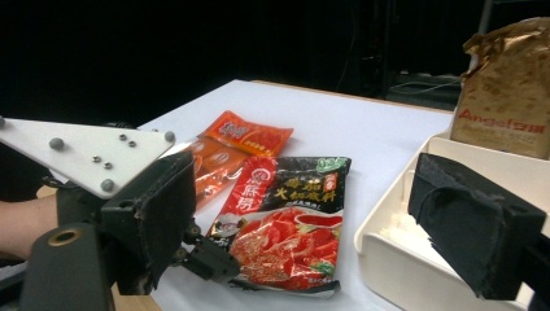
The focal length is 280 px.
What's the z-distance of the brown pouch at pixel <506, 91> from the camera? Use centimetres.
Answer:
The camera is 24.9 cm from the brown pouch at pixel <506, 91>.
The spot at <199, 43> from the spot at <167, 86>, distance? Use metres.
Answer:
Straight line: 0.276 m.
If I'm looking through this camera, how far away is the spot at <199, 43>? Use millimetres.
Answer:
Around 1402 mm.
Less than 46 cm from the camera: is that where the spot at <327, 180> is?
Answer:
Yes
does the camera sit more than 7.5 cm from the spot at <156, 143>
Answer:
Yes
